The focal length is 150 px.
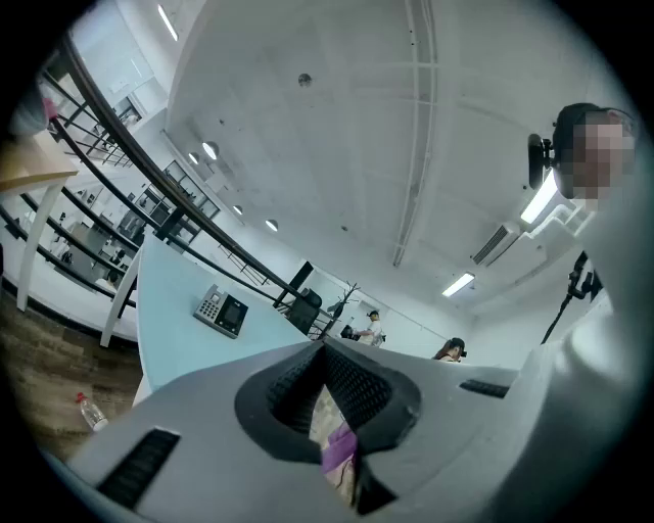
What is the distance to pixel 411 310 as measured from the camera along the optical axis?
13.936 feet

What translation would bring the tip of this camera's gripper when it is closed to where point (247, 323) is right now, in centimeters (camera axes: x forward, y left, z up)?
(55.6, 38.5, -24.0)

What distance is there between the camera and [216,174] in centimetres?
483.0

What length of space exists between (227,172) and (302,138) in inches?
156.83

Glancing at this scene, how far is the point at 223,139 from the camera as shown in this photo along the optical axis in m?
3.505

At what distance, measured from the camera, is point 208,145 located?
2.592 metres

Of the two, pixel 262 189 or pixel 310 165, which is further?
pixel 262 189

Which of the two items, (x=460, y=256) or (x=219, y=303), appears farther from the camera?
(x=460, y=256)

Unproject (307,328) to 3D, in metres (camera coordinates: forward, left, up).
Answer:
(2.020, 0.267, -0.913)

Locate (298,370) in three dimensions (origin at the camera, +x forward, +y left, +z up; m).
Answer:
(0.078, 0.016, -0.062)

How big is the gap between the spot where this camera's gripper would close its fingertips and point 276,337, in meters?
0.786

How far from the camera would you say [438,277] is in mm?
3926

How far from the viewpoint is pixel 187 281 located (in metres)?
0.536

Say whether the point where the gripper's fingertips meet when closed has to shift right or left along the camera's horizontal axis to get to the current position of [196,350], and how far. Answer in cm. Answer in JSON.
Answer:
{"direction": "left", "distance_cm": 31.2}

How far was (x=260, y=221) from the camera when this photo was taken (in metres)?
6.215

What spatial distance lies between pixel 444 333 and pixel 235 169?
886.6cm

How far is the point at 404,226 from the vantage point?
323.2 centimetres

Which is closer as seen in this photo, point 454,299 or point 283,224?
point 454,299

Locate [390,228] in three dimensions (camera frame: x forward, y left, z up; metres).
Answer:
(3.661, -1.615, 0.855)

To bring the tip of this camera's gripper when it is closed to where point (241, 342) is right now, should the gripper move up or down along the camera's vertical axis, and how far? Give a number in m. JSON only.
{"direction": "down", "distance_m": 0.227}

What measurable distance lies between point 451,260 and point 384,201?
222.0 centimetres

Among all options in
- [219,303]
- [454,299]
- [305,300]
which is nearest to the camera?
[219,303]

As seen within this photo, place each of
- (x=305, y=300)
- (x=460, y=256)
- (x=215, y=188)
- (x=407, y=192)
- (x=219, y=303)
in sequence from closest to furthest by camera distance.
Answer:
(x=219, y=303), (x=305, y=300), (x=407, y=192), (x=460, y=256), (x=215, y=188)

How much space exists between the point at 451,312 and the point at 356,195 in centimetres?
448.9

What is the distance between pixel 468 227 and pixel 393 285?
2798 millimetres

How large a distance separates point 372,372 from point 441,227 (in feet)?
11.961

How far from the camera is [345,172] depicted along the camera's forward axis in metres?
3.060
